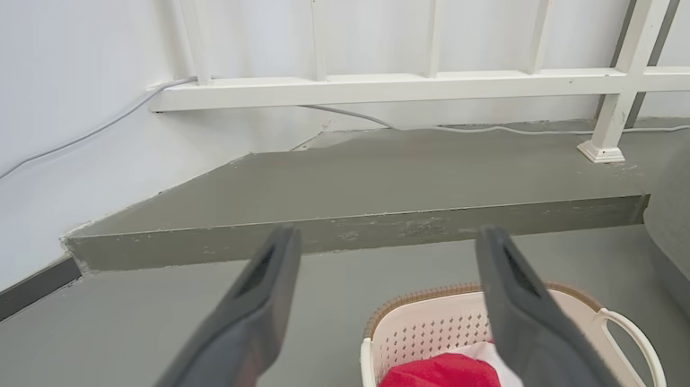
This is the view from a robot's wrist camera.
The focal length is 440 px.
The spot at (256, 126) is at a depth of nine hundred thirty-one millimetres.
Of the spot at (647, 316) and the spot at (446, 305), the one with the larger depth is the spot at (647, 316).
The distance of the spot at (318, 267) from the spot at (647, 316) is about five hundred twenty-four millimetres.
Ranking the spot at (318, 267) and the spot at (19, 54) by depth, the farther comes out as the spot at (318, 267).
